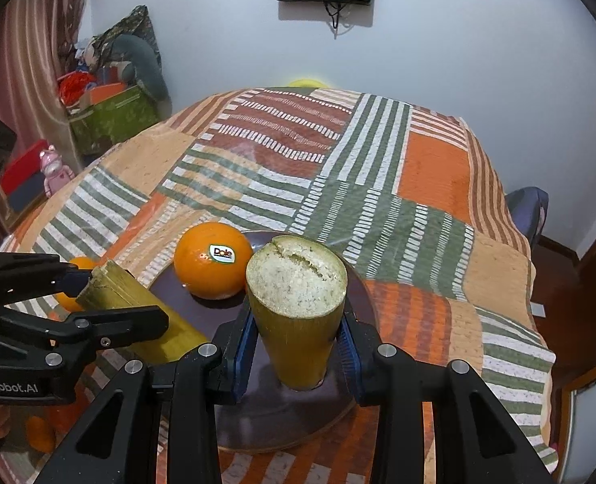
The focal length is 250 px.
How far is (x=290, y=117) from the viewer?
37.4cm

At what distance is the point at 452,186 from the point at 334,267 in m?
0.315

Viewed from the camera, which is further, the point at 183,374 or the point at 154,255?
the point at 154,255

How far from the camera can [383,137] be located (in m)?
0.364

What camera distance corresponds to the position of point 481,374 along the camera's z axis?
0.468ft

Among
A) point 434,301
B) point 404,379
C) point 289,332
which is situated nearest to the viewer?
point 404,379

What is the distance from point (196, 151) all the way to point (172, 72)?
126.7 cm

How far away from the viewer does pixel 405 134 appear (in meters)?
0.370

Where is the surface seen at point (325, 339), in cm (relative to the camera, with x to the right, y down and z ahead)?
(1.0, 3.7, 9.0)

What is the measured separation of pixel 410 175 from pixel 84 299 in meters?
0.371

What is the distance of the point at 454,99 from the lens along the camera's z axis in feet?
2.686

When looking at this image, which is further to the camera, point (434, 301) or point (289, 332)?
point (434, 301)

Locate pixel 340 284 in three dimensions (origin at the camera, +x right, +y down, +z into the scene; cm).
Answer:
(1.5, 1.4, 8.4)

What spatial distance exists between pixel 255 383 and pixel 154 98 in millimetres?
1590

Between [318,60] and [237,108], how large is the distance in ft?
2.697

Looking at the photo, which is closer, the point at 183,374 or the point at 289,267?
the point at 183,374

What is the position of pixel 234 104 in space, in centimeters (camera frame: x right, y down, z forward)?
(-10.9, -23.9, 37.7)

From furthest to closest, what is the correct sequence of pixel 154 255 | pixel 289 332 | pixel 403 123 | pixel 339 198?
pixel 403 123
pixel 339 198
pixel 154 255
pixel 289 332

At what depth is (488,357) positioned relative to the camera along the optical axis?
0.496 ft

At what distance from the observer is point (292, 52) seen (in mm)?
904

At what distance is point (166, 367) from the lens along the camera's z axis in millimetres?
69

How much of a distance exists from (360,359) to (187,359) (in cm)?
5.7

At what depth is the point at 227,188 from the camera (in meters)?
0.324
